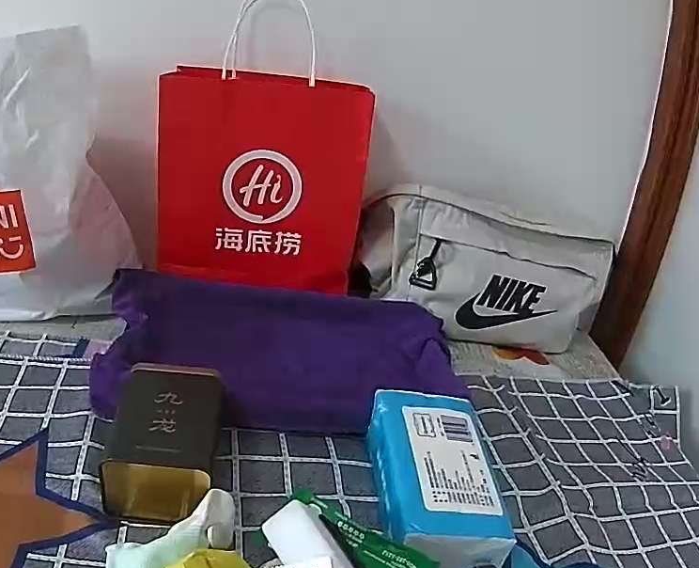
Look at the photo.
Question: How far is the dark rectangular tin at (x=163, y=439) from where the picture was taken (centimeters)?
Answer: roughly 37.9 cm

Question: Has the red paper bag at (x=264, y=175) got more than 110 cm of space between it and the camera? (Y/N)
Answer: N

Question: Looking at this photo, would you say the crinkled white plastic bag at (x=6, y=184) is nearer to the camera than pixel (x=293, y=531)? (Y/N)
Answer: N

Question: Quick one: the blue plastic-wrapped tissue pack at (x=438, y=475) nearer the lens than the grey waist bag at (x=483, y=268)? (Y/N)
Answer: Y

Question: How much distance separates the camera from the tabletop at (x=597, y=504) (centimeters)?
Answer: roughly 49.7 cm

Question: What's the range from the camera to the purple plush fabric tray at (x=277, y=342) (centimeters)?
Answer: roughly 63.1 cm

